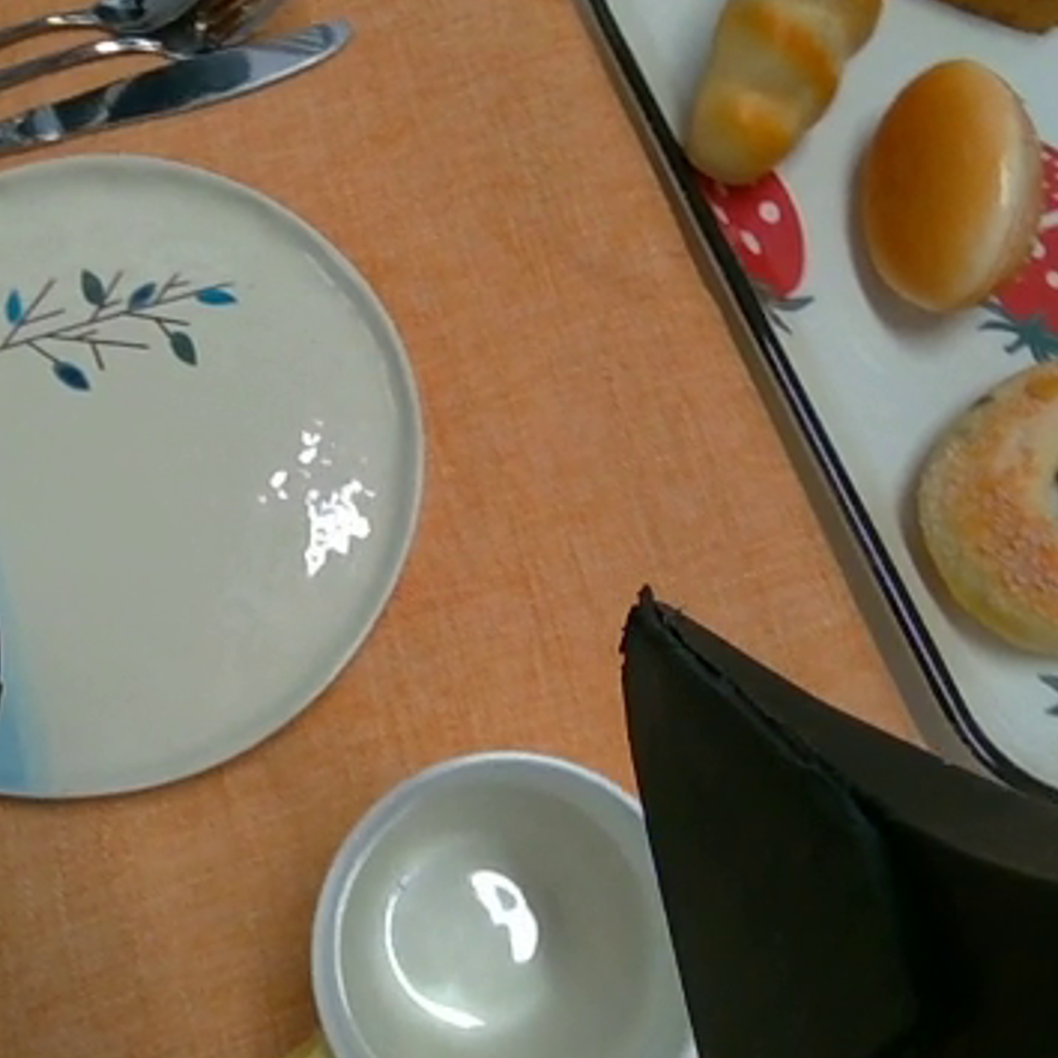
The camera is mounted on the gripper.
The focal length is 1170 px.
Q: After rotating the photo 90 degrees clockwise, is the yellow cup lower or higher than the round orange bun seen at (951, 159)?
A: higher
Q: If someone named the wrong side of the round orange bun for the yellow cup from the camera's view, which side would the error say: right or left?
A: right
Q: If you cropped rows off the bottom of the photo one at a time, which of the round orange bun or the yellow cup would disappear first?
A: the yellow cup
Q: If your eyes travel down the frame, which of the round orange bun or the yellow cup is the final one they meet?
A: the yellow cup
